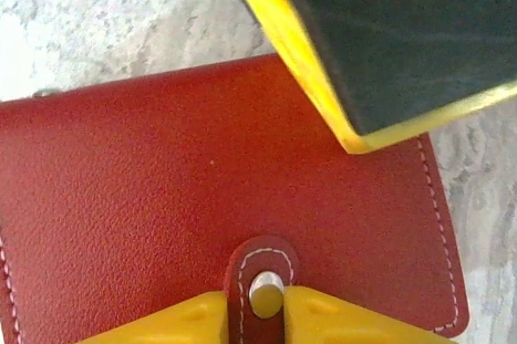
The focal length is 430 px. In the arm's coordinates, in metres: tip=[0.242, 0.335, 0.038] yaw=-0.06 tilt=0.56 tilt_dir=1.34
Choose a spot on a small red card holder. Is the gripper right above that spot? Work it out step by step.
Small red card holder: at (134, 196)
Going straight down, the gripper lands at: (257, 310)
Error right in the picture ≈ -0.027 m
Error up in the picture ≈ 0.025 m
Picture right, in the arm's axes = (cos(yaw), sin(yaw)) = (cos(-0.06), sin(-0.06)) = (0.998, -0.060)
Picture up, in the arm's axes = (-sin(yaw), cos(yaw)) = (0.060, 0.998)
Move = error right × picture right + error up × picture up = -0.027 × (0.998, -0.060) + 0.025 × (0.060, 0.998) = (-0.025, 0.027) m
Target = tip + move = (0.242, 0.335) + (-0.025, 0.027) = (0.217, 0.362) m
Distance to move = √((-0.025)² + 0.027²) = 0.037 m
Lined up (within 0.02 m)? 0.037 ≥ 0.02, so no
